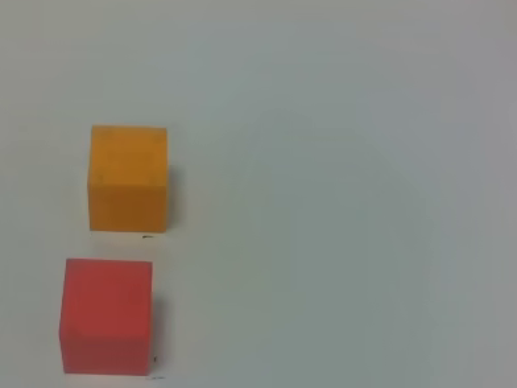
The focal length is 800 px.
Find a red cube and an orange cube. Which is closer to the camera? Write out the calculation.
Red cube: pixel (107, 316), depth ≈ 36.2 cm
Orange cube: pixel (128, 178), depth ≈ 41.1 cm
Comparison: 36.2 < 41.1
Closer: red cube
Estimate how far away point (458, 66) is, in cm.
56.0
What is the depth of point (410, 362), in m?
0.41
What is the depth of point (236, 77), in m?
0.53
